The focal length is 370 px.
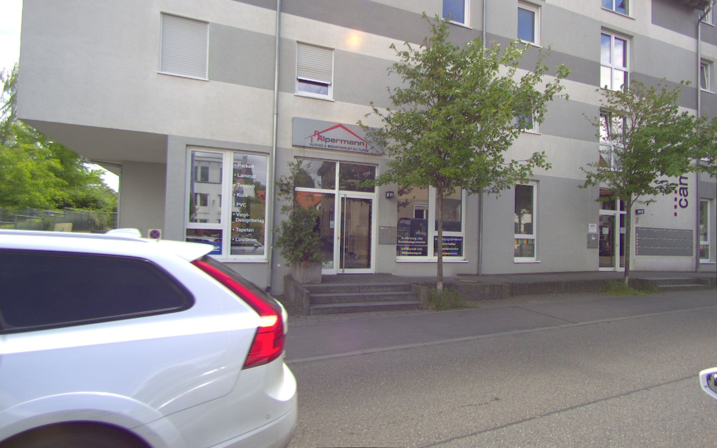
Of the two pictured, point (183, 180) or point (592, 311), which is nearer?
point (592, 311)

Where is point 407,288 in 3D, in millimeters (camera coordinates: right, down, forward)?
(1065, 1372, 8543)

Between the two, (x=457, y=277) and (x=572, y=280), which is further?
(x=572, y=280)

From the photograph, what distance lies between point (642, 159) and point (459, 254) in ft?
18.5

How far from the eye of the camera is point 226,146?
8941 mm

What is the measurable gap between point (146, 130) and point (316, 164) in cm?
435

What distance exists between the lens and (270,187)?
911 centimetres

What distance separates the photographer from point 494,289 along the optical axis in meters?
9.42

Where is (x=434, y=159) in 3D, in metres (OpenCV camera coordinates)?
(1.58, -1.39, 7.94)

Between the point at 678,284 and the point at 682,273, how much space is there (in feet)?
5.05

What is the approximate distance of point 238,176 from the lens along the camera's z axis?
921 cm

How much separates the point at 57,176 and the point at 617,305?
34556mm

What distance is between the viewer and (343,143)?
9793 millimetres

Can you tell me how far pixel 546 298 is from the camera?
29.8 ft

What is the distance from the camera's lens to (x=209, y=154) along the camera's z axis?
29.7ft

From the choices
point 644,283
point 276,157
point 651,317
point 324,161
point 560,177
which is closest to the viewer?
point 651,317

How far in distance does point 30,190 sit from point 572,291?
29.8 meters

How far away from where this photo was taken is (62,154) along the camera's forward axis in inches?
1280

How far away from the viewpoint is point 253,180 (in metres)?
9.23

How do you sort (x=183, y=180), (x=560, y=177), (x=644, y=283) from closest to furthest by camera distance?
(x=183, y=180) < (x=644, y=283) < (x=560, y=177)

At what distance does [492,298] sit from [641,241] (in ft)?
31.1

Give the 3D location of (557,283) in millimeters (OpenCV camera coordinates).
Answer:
(5654, 1586, 10590)

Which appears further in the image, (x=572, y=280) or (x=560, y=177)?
(x=560, y=177)
